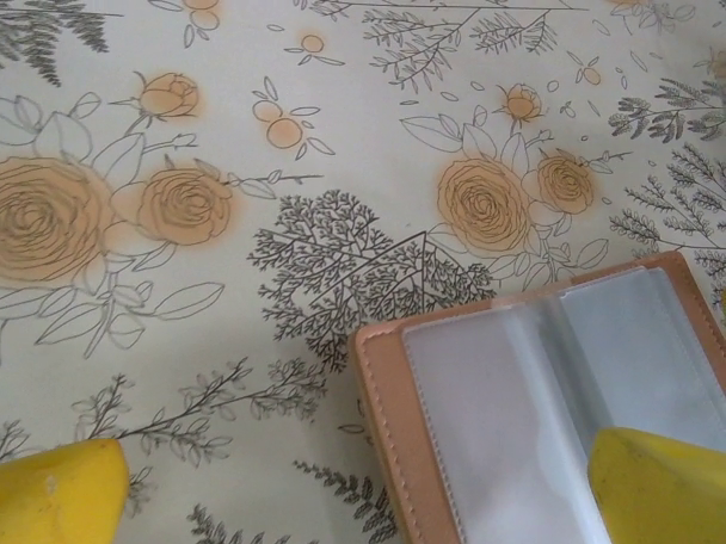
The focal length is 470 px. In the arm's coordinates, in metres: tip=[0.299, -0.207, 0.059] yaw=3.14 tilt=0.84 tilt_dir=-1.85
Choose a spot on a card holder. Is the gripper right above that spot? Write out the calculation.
Card holder: at (491, 399)
Where the gripper would land: (312, 457)
Offset right in the picture ≈ 0.056 m
Offset up in the picture ≈ 0.016 m
Picture right, in the arm's axes = (cos(yaw), sin(yaw)) = (cos(3.14), sin(3.14)) = (-1.000, 0.002)
Picture up, in the arm's axes = (-sin(yaw), cos(yaw)) = (-0.002, -1.000)
Move = offset right · picture right + offset up · picture up = 0.056 · (-1.000, 0.002) + 0.016 · (-0.002, -1.000) = (-0.056, -0.016) m
Target = tip + move = (0.299, -0.207) + (-0.056, -0.016) = (0.243, -0.223) m
Distance to move = √((-0.056)² + (-0.016)²) = 0.058 m
Lined up (within 0.02 m)? 0.058 ≥ 0.02, so no
